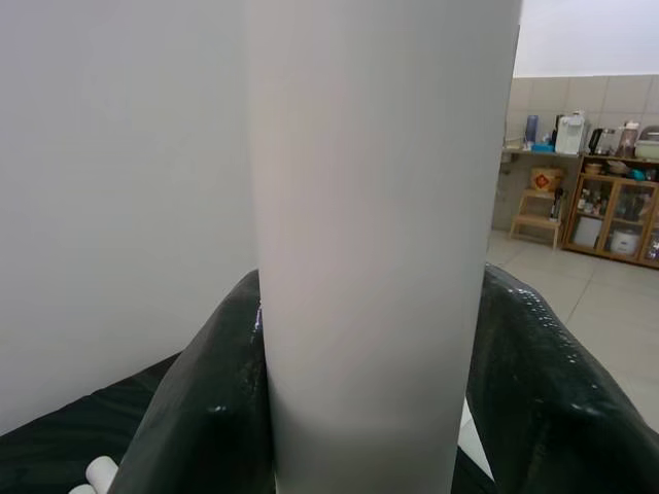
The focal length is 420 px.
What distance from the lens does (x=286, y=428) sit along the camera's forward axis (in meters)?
0.062

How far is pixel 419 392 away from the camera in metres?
0.060

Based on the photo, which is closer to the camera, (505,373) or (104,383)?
(505,373)

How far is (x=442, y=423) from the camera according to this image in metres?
0.064

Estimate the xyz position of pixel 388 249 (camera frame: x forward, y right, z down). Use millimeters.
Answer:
(55, 7, 1)

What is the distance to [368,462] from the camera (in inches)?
2.46

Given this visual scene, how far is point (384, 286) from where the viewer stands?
0.181 ft

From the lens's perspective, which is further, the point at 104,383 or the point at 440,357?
the point at 104,383

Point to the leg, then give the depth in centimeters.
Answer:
(381, 257), 5.5 centimeters

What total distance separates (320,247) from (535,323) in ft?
0.125

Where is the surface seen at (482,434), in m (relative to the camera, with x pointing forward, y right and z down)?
(0.071, 0.025, 0.032)

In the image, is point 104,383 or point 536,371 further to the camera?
point 104,383

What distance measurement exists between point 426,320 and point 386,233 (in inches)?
0.54

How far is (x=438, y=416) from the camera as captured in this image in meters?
0.063

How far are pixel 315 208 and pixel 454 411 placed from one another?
0.039 meters

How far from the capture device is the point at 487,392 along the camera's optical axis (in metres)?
0.070

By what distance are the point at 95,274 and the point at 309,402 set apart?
0.536m

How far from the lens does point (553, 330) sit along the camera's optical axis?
66mm
